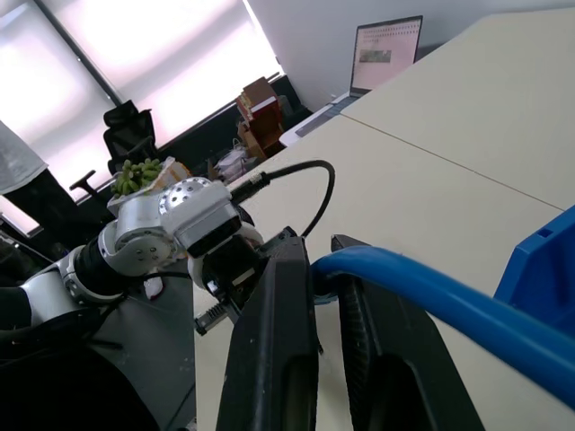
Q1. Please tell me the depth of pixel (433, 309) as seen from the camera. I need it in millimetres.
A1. 52 mm

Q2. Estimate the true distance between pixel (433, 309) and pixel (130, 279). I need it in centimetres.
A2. 30.1 cm

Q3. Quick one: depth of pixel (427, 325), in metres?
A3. 0.065 m

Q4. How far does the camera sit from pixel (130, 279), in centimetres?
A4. 30.7 cm

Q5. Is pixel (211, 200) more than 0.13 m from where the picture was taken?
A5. yes

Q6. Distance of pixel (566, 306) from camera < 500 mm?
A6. yes

